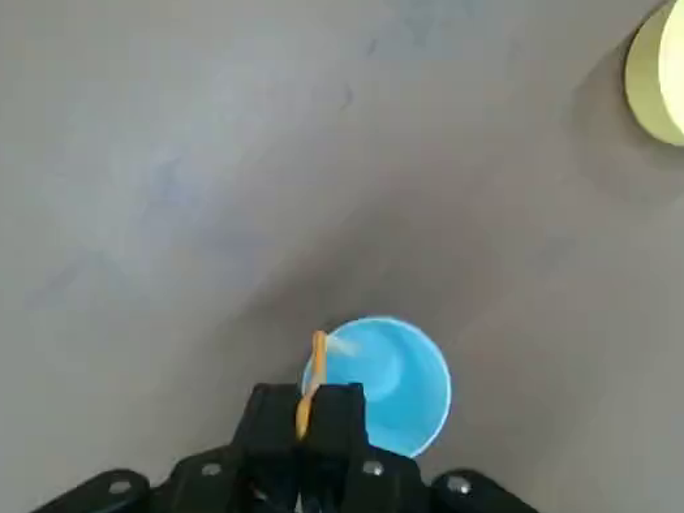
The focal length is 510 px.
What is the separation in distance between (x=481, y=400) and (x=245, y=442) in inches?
11.27

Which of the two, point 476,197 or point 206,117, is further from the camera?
point 476,197

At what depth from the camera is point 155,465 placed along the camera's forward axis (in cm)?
32.9

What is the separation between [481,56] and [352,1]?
0.092 meters

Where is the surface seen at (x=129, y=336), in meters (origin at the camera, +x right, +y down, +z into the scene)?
(-0.133, 0.050, 0.316)

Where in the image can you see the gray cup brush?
(318, 365)

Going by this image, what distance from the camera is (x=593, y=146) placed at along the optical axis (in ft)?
1.158

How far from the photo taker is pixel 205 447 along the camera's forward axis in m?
0.334

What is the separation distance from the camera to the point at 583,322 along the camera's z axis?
0.370 meters

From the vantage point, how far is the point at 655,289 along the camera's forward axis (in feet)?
1.239

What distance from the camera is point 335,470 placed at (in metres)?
0.111

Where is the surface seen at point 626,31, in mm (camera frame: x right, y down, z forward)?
(197, -156, 345)

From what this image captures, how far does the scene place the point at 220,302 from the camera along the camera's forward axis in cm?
32.3

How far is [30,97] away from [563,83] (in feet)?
1.107

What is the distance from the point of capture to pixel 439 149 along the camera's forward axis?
33.4 centimetres

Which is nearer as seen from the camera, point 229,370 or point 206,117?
point 206,117

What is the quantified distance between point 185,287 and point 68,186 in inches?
3.57
